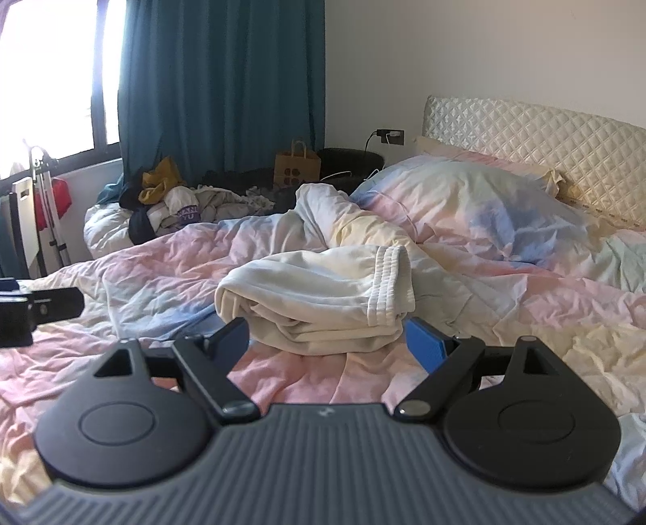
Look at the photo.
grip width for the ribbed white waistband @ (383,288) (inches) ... 2.2
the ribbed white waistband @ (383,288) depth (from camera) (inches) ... 16.6
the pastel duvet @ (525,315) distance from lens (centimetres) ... 44.6
